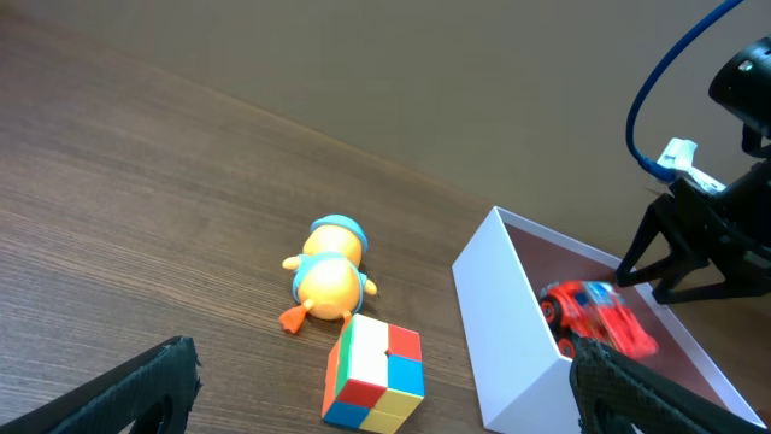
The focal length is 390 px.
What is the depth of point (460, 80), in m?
0.560
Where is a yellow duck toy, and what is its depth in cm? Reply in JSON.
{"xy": [330, 285], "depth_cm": 29.1}
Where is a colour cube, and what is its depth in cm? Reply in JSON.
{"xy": [374, 392], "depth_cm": 22.8}
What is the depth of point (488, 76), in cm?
55.7
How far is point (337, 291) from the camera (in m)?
0.291
